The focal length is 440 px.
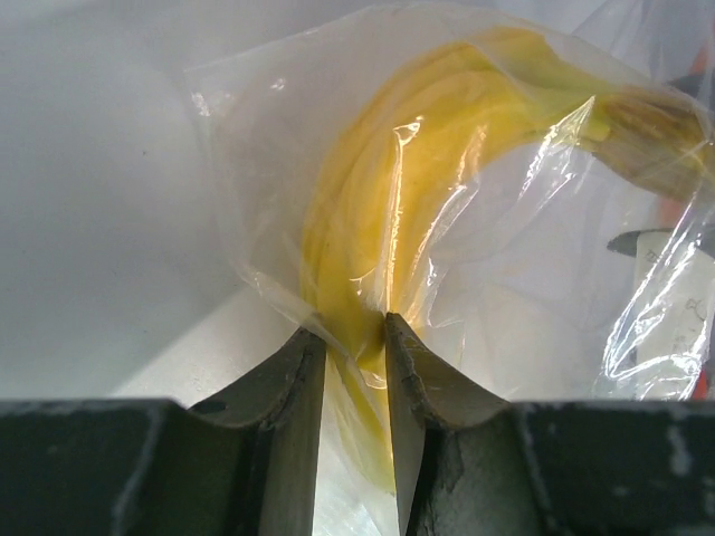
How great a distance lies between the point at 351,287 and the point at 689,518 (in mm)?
134

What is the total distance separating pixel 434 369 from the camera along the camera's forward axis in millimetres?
94

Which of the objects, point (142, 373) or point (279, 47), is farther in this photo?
point (279, 47)

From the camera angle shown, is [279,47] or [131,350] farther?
[279,47]

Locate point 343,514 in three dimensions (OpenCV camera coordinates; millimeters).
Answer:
(-8, 112, 196)

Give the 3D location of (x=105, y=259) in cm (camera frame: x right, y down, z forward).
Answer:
(-7.7, -0.3, 13.0)

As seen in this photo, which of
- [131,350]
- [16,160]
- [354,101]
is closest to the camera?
[16,160]

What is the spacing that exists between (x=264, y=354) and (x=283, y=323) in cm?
1.4

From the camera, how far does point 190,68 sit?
142 millimetres

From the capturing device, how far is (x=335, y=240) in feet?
0.530

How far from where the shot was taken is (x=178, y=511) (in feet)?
0.119

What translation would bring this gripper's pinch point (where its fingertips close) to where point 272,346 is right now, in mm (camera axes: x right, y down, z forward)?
(-32, 12, 20)

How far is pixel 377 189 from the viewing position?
166 mm

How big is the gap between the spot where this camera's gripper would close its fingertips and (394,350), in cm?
3.9

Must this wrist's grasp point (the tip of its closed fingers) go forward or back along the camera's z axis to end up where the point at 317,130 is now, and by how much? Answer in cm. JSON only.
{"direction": "forward", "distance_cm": 2.3}

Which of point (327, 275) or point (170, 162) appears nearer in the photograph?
point (170, 162)

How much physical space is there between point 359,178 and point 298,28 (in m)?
0.063

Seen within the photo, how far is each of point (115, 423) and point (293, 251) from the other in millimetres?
135

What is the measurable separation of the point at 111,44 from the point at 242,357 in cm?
11.0

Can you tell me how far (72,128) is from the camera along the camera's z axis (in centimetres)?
12.2

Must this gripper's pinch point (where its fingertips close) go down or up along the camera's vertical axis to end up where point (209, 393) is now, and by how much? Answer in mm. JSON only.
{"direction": "down", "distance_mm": 26}

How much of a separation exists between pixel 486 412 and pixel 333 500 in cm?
15.0

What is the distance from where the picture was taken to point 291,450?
0.231ft

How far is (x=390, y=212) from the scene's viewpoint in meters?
0.166

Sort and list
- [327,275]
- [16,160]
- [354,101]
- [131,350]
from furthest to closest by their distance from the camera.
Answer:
[354,101] > [327,275] > [131,350] > [16,160]

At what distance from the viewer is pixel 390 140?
6.63 inches

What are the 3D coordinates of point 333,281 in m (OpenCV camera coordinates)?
(-0.010, 0.005, 0.160)
